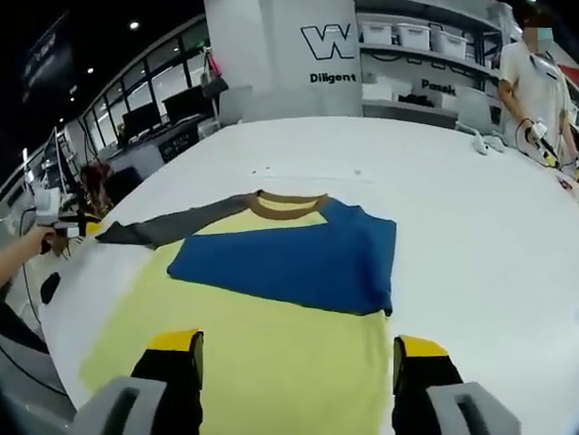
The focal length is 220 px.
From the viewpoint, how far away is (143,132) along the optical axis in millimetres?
2244

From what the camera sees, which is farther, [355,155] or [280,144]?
[280,144]

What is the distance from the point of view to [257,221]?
1.085ft

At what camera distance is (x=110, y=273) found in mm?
291

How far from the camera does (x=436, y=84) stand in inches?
66.73

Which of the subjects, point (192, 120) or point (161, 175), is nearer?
point (161, 175)

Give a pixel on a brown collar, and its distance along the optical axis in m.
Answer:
(287, 203), 0.356 m

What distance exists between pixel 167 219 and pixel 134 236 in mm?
83

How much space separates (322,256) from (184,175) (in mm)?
504

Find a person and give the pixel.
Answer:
(533, 79)

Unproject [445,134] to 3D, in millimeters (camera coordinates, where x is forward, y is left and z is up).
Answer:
(637, -597, 340)

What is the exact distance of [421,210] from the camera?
30.0cm

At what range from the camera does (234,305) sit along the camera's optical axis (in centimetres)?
21.8

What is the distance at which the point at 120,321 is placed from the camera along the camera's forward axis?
0.679 ft

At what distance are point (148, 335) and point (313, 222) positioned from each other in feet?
0.888

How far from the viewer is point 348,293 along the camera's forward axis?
207mm

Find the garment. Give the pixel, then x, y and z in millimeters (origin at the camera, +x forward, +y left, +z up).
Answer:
[261, 289], at (229, 31, -80)

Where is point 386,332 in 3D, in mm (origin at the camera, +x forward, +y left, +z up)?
(162, -89, -103)

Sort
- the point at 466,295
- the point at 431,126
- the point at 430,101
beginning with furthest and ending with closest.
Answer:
the point at 430,101 → the point at 431,126 → the point at 466,295

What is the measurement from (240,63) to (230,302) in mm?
2642
